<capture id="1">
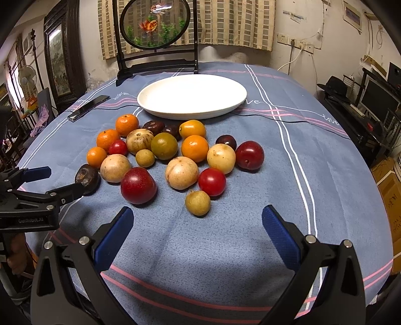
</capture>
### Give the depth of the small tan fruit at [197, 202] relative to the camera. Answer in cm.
The depth of the small tan fruit at [197, 202] is 14.6 cm.

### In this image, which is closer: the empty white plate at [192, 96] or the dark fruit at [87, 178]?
Out of the empty white plate at [192, 96] and the dark fruit at [87, 178], closest to the camera is the dark fruit.

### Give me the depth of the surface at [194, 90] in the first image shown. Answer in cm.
The range from the camera to the surface at [194, 90] in the first image shown is 38.8 cm.

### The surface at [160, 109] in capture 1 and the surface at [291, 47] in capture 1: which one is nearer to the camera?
When the surface at [160, 109] in capture 1 and the surface at [291, 47] in capture 1 are compared by distance to the camera, the closer is the surface at [160, 109] in capture 1.

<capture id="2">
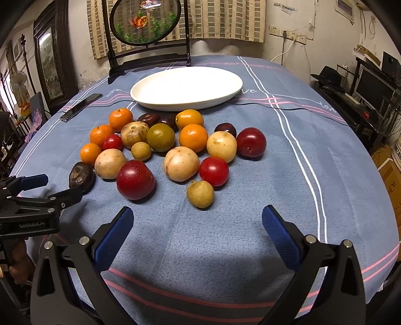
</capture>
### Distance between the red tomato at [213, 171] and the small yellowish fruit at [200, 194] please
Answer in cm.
The distance separating the red tomato at [213, 171] and the small yellowish fruit at [200, 194] is roughly 2.8 cm.

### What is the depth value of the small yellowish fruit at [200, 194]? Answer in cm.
The scene depth at the small yellowish fruit at [200, 194] is 13.6 cm.

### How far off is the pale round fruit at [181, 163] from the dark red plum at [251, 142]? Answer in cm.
The estimated distance from the pale round fruit at [181, 163] to the dark red plum at [251, 142] is 8.6 cm.

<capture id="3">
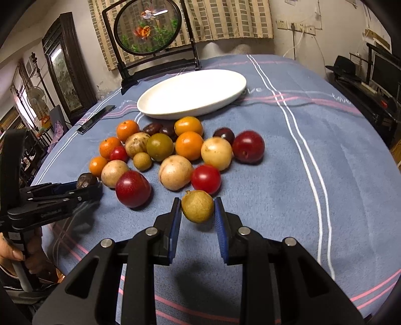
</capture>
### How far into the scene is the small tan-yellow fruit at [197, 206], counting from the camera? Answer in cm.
In this image, the depth of the small tan-yellow fruit at [197, 206] is roughly 10.9 cm.

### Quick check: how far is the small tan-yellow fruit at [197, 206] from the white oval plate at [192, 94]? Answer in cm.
Straight-line distance, the small tan-yellow fruit at [197, 206] to the white oval plate at [192, 94]: 31.4 cm.

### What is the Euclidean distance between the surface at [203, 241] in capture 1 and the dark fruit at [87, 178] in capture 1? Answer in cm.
distance from the surface at [203, 241] in capture 1 to the dark fruit at [87, 178] in capture 1 is roughly 17.1 cm

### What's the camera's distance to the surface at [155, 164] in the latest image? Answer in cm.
Along the camera's viewing axis, the surface at [155, 164] in the latest image is 21.2 cm out.

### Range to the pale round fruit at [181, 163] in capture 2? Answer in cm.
The pale round fruit at [181, 163] in capture 2 sits 15.8 cm from the camera.

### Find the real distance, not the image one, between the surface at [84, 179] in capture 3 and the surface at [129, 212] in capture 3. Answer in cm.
The straight-line distance between the surface at [84, 179] in capture 3 and the surface at [129, 212] in capture 3 is 9.7 cm.

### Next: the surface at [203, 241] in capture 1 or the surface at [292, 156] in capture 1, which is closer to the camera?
Comparing the surface at [203, 241] in capture 1 with the surface at [292, 156] in capture 1, the nearer to the camera is the surface at [203, 241] in capture 1.

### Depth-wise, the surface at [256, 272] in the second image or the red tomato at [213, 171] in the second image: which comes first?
Comparing the surface at [256, 272] in the second image with the red tomato at [213, 171] in the second image, the nearer to the camera is the surface at [256, 272] in the second image.

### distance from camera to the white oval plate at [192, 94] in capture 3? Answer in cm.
The estimated depth of the white oval plate at [192, 94] in capture 3 from the camera is 35.0 cm.

